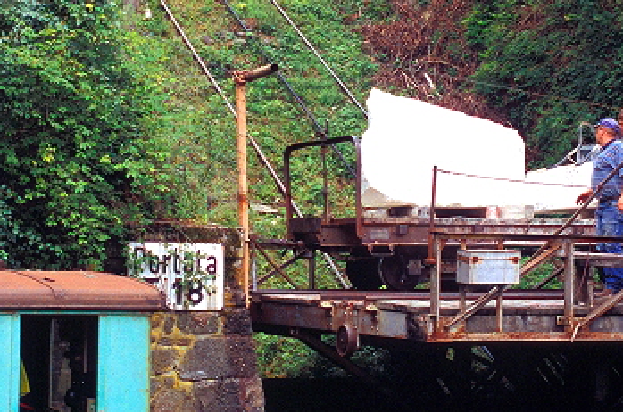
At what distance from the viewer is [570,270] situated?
914 cm

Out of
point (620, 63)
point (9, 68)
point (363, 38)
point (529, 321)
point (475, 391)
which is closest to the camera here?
point (529, 321)

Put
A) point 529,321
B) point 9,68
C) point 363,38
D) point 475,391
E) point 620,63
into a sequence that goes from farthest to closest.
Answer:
point 363,38 → point 620,63 → point 475,391 → point 9,68 → point 529,321

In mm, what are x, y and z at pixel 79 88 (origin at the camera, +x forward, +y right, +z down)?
(11552, -2267, -1159)

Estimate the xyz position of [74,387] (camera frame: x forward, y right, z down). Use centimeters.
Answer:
(775, -154, 119)

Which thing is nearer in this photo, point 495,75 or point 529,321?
point 529,321

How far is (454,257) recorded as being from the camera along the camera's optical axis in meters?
11.4

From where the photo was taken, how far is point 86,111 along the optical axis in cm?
1170

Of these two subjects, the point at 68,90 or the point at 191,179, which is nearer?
the point at 68,90

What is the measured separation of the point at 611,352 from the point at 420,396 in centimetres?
302

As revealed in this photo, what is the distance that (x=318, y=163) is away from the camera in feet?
58.3

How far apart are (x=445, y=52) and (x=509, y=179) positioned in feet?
36.0

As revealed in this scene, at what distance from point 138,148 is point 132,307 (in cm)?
482

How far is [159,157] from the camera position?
40.0 ft

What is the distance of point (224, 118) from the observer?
17.3 meters

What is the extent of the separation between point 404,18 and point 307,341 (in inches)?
477

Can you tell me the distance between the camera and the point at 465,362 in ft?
45.5

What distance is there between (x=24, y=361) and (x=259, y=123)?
10478 millimetres

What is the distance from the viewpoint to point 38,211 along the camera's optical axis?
11552 mm

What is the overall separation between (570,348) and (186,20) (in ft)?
36.1

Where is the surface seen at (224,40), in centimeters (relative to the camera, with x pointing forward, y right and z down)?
(1985, -148, -283)

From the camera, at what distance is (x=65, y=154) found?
11.6 meters

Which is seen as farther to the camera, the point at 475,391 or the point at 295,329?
the point at 475,391
